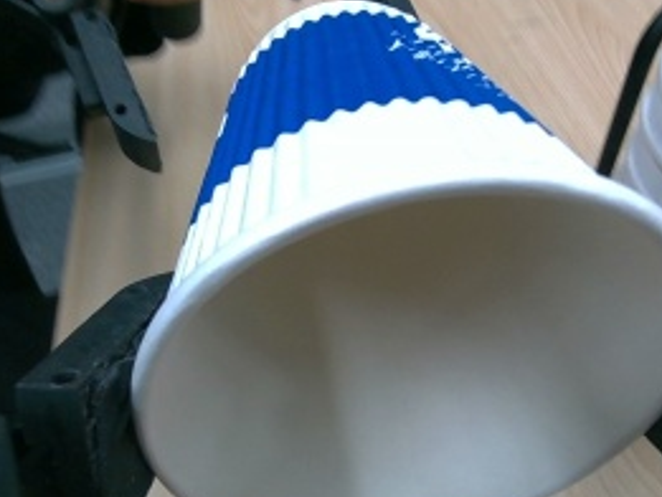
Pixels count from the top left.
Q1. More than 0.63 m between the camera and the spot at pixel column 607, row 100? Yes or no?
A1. no

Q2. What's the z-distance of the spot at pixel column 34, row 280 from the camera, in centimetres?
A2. Approximately 54.0 cm.

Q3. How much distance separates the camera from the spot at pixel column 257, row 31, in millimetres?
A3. The spot at pixel column 257, row 31 sits about 425 mm away.

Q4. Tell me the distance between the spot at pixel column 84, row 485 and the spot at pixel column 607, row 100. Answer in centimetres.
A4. approx 34.7 cm

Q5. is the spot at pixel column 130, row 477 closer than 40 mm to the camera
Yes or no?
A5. no

